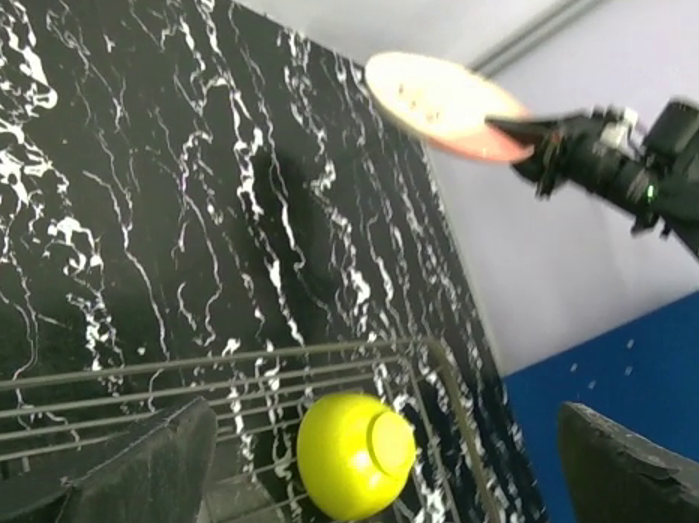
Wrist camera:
[request] how wide is the bowl, more than 0.05 meters? True or false?
[reply] True.
[request] How far is the bowl from me, looking through this camera?
[reply] 0.464 meters.
